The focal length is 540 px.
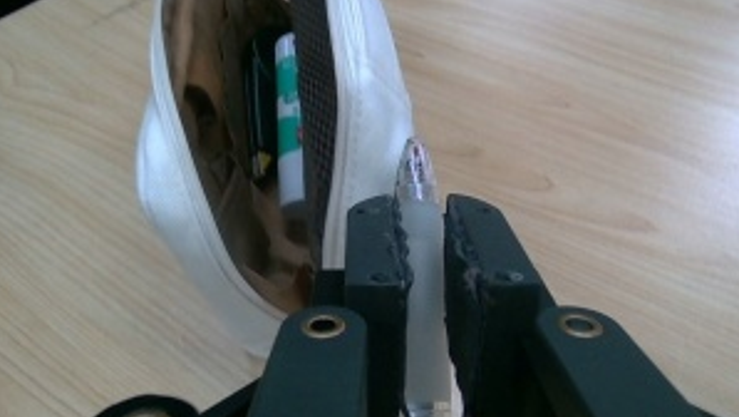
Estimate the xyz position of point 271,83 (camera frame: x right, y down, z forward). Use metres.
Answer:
(-0.051, -0.065, 0.282)

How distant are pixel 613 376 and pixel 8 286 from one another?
0.274 m

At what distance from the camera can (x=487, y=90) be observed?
1.053 feet

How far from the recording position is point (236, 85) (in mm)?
274

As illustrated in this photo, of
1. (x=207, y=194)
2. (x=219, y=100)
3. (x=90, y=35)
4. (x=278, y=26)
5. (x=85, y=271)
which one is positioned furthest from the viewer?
(x=90, y=35)

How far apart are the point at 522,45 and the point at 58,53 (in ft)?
1.045

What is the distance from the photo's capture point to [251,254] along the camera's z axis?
0.620ft

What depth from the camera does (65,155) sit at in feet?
1.013

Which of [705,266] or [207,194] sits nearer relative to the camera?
[207,194]

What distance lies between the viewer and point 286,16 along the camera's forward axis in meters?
0.312

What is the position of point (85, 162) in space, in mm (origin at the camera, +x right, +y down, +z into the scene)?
(-159, -26, 303)

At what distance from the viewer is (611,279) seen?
23.3cm

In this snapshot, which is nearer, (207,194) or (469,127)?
(207,194)

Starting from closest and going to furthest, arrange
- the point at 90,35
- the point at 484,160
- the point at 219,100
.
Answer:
1. the point at 219,100
2. the point at 484,160
3. the point at 90,35

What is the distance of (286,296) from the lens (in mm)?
177

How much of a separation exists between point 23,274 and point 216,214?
14.9cm

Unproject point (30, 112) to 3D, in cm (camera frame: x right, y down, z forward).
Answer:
(-21.1, -5.9, 33.6)

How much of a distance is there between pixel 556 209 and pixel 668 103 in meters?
0.109

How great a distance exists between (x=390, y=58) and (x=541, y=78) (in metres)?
0.176

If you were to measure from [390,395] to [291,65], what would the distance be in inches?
8.52

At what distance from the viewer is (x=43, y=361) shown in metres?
0.226

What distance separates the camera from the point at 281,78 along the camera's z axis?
271mm

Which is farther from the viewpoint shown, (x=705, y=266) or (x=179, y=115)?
(x=705, y=266)
